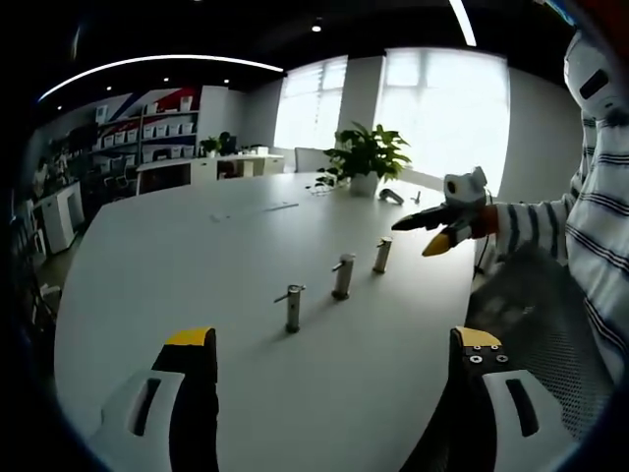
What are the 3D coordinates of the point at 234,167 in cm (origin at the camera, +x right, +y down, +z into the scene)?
(-177.6, -137.0, 344.0)

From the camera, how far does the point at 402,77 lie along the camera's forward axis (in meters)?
2.040

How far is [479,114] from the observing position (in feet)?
5.255

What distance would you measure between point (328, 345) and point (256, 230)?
336 millimetres

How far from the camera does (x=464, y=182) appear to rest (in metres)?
0.292

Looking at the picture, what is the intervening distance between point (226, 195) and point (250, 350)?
2.216ft

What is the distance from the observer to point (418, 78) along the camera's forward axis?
6.263 feet

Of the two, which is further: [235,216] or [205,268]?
[235,216]

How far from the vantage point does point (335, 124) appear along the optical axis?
3.013m

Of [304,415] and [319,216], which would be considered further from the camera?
[319,216]

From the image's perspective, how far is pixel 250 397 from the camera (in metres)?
0.142

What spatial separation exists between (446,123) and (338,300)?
2594 mm

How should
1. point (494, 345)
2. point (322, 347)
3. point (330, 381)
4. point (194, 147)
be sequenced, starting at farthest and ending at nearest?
1. point (194, 147)
2. point (322, 347)
3. point (330, 381)
4. point (494, 345)

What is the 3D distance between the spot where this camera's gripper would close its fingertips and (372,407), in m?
0.112

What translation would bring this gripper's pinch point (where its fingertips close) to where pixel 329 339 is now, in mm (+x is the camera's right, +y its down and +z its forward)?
(-3, 57, 110)

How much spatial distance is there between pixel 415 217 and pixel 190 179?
9.592ft

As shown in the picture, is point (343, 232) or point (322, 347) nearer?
point (322, 347)

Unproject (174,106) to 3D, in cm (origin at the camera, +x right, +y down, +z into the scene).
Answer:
(-359.8, -311.5, 305.2)

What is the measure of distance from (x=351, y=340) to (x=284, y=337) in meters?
0.079

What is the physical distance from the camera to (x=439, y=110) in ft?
6.260

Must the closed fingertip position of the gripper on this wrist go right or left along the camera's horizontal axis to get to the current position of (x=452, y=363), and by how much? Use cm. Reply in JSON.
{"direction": "right", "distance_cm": 5.8}

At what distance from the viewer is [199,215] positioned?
0.507 meters

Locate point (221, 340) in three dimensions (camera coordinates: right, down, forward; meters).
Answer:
(-0.122, 0.113, 0.194)

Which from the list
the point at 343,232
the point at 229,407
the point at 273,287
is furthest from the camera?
the point at 343,232

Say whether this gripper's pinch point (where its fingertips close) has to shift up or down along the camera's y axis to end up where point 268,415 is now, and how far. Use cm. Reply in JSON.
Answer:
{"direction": "down", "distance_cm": 9.5}

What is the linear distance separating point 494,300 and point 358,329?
9.84 inches

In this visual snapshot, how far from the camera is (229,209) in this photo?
1.884 ft
